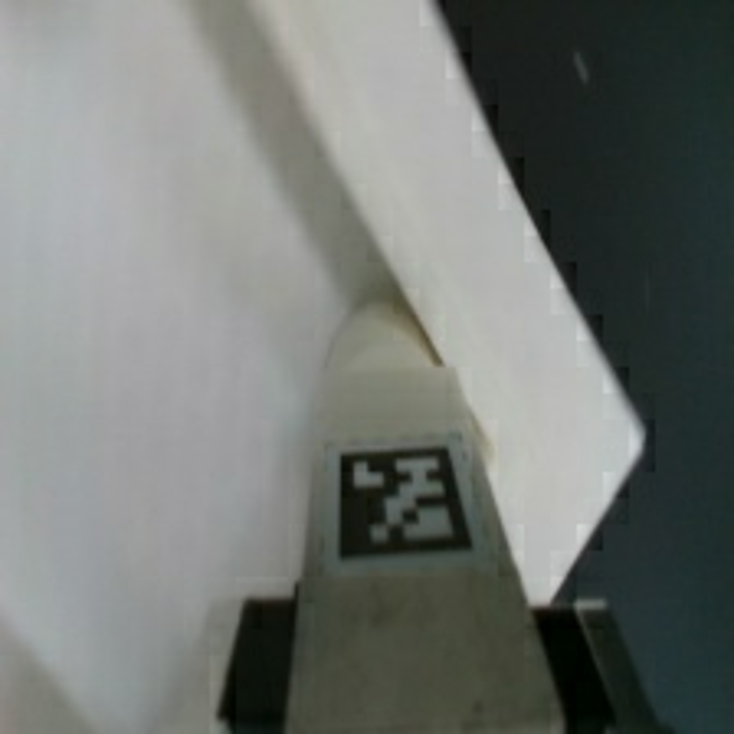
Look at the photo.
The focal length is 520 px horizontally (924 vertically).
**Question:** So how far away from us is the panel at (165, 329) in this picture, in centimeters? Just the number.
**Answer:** 14.2

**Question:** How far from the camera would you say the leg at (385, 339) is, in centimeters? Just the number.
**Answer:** 12.4

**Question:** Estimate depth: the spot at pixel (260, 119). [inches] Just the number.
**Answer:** 5.3

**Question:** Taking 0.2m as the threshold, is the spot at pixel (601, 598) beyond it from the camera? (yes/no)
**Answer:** no

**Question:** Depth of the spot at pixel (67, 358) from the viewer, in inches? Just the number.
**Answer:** 5.6

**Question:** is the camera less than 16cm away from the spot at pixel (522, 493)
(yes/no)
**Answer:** yes

